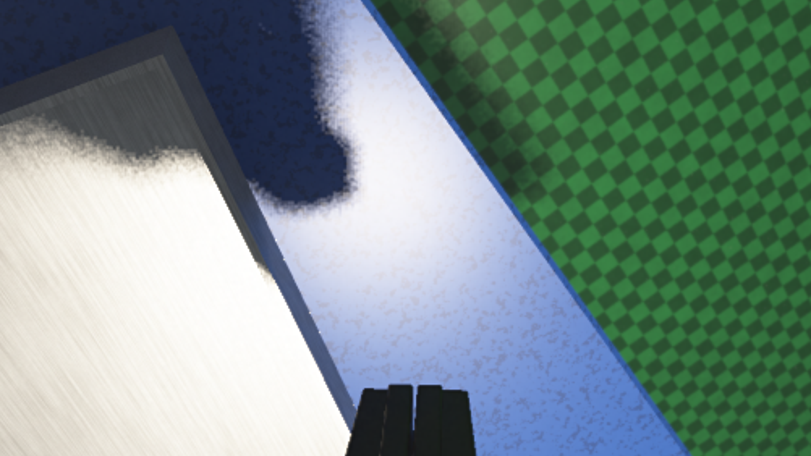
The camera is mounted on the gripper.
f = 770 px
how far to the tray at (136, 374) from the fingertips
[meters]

Roughly 0.098 m.

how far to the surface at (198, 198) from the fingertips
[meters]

Roughly 0.085 m.

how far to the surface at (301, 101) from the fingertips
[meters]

Roughly 0.088 m.

